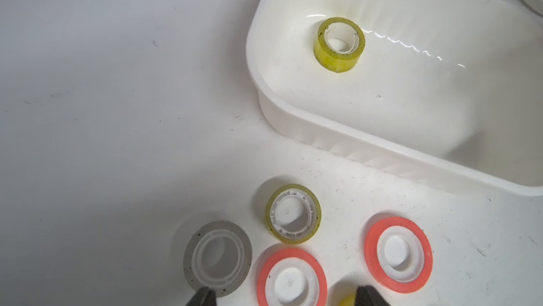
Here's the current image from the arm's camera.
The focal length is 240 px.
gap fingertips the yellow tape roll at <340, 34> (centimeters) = 24.0
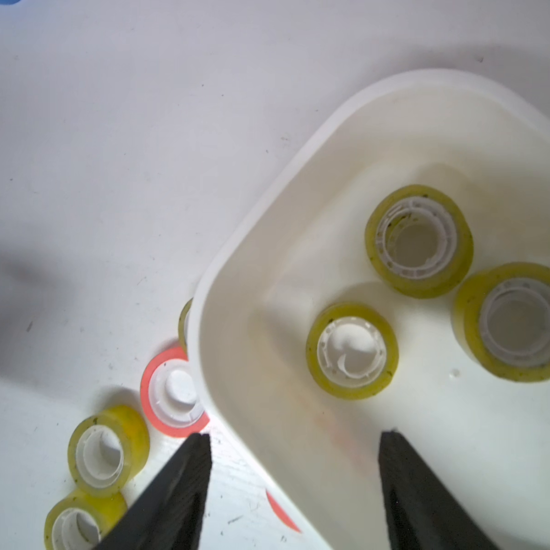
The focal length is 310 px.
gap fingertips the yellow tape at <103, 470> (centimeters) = 17.7
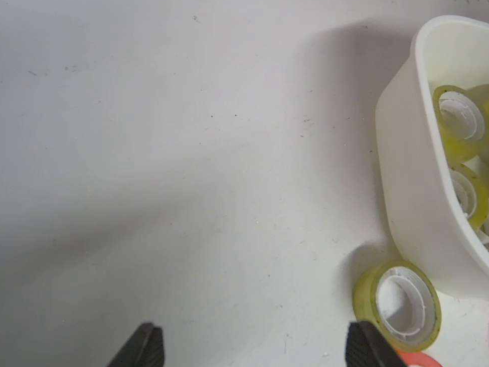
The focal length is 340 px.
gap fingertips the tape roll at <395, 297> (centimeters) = 13.2
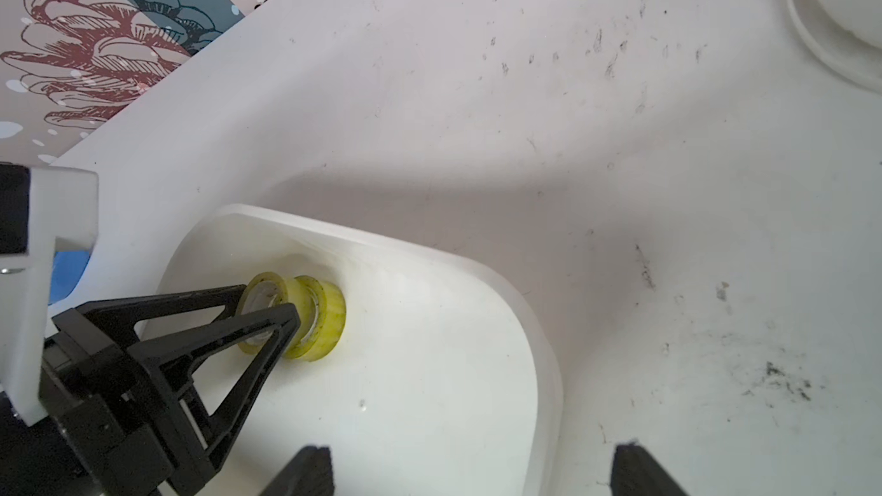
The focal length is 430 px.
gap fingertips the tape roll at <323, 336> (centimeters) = 18.5
